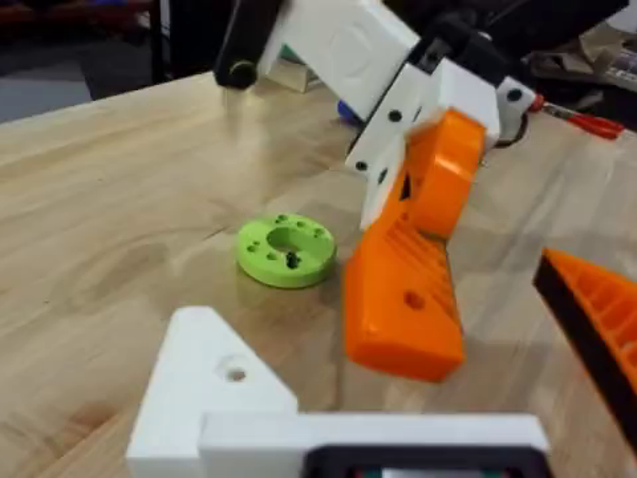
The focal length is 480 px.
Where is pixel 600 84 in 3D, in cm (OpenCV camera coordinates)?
(76.2, -41.7, 131.5)

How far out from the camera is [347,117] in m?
0.69

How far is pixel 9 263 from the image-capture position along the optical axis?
386mm

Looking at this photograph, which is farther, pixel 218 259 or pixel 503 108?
pixel 218 259

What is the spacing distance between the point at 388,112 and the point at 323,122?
0.42 meters

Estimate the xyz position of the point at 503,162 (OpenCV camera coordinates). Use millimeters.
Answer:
(259, -107, 680)

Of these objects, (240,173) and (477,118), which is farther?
(240,173)

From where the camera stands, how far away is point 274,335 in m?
0.37

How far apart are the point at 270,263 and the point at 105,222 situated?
167 mm

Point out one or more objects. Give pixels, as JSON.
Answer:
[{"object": "green ring-shaped disc", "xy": [285, 250]}]

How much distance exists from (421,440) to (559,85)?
54.82 inches

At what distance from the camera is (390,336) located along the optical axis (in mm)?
171

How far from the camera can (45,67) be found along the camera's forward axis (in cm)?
149.4

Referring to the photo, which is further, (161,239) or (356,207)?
(356,207)

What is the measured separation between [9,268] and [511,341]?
1.340 feet

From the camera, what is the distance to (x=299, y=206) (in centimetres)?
51.3

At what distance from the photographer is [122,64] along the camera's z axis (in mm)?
2546

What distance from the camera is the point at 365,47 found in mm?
296
